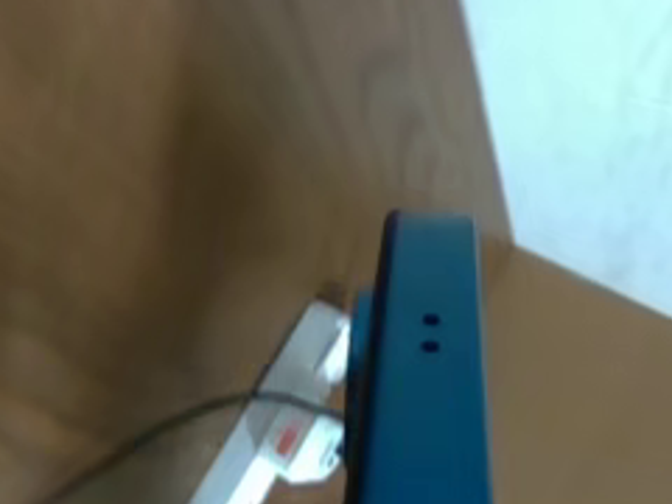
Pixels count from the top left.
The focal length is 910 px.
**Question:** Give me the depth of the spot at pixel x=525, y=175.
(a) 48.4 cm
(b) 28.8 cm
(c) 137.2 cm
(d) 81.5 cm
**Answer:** (d) 81.5 cm

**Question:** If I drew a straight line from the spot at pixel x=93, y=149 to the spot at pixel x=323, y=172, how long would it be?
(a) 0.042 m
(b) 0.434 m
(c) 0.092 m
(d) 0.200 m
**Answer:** (d) 0.200 m

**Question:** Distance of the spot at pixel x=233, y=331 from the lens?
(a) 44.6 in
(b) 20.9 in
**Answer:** (b) 20.9 in

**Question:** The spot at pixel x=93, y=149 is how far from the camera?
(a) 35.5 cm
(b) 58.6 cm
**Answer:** (a) 35.5 cm

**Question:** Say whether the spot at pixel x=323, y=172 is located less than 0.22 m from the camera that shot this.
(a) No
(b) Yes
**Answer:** (a) No

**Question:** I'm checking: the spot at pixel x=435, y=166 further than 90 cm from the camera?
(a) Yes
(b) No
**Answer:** (b) No

